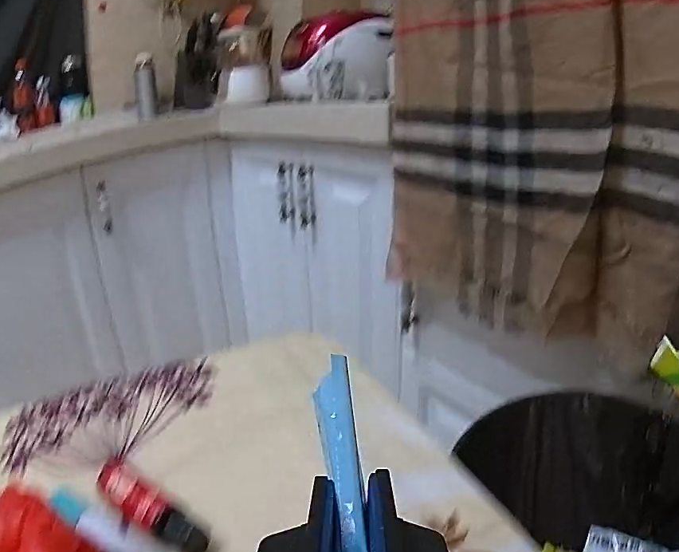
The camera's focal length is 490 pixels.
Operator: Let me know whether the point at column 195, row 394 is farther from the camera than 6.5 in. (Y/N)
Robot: Y
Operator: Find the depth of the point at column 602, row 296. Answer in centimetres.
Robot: ~43.8 cm
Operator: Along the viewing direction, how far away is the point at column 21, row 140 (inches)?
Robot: ~49.2 in
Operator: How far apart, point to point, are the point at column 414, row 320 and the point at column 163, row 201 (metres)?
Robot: ~0.656 m
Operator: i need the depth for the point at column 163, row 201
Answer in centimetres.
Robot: ~107.1 cm
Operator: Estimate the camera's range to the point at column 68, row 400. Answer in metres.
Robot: ~0.315 m
